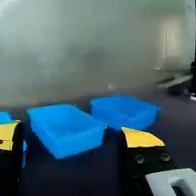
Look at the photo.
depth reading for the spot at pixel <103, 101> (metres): 0.543
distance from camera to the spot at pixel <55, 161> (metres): 0.322
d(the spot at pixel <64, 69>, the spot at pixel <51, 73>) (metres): 0.055
